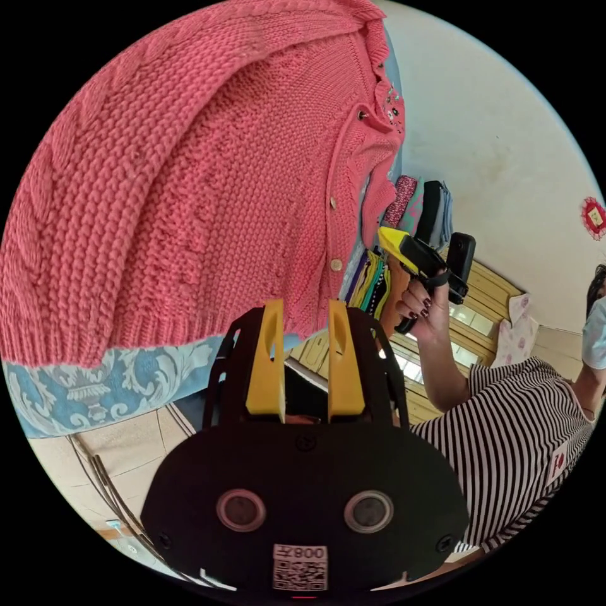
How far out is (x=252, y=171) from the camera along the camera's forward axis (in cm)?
10.3

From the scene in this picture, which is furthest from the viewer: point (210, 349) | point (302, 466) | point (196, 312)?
point (210, 349)

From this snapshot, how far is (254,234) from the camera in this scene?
5.32 inches

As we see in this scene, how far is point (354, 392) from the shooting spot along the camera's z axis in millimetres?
68

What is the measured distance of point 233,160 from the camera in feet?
0.292

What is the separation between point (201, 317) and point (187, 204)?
82 millimetres

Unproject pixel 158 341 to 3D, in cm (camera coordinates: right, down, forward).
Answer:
(-10.3, 2.3, 9.7)

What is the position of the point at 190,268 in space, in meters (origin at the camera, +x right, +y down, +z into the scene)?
(-0.078, -0.027, 0.103)

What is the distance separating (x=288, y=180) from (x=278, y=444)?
0.594 feet

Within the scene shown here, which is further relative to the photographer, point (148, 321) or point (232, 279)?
point (232, 279)

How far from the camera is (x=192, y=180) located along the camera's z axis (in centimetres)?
7.8

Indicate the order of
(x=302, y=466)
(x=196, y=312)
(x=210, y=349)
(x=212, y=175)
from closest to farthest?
(x=302, y=466)
(x=212, y=175)
(x=196, y=312)
(x=210, y=349)

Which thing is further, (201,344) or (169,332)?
(201,344)

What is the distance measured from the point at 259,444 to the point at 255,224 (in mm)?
142

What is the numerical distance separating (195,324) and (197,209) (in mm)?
82

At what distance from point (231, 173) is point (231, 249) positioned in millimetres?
55

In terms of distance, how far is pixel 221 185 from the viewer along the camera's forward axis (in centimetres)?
9.3

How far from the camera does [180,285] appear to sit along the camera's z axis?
0.331 feet

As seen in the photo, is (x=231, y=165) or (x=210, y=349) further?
(x=210, y=349)

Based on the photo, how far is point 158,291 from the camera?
88 mm

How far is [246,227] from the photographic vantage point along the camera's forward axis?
125 millimetres

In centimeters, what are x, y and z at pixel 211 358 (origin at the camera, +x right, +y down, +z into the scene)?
(-10.0, 5.2, 16.8)
